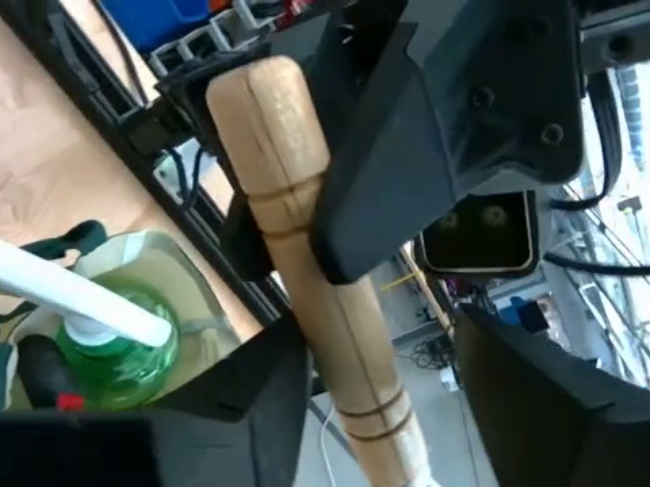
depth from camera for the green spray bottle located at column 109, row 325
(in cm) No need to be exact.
The green spray bottle located at column 109, row 325 sits about 19 centimetres away.
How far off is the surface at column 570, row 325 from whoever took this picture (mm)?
The surface at column 570, row 325 sits about 5288 millimetres away.
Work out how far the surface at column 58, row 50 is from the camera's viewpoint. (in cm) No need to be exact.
44 centimetres.
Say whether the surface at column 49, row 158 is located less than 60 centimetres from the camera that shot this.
Yes.
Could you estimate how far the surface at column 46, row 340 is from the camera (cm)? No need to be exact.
It's roughly 22 centimetres from the lens.
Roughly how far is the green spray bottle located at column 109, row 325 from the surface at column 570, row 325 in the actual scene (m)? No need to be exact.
6.07 metres
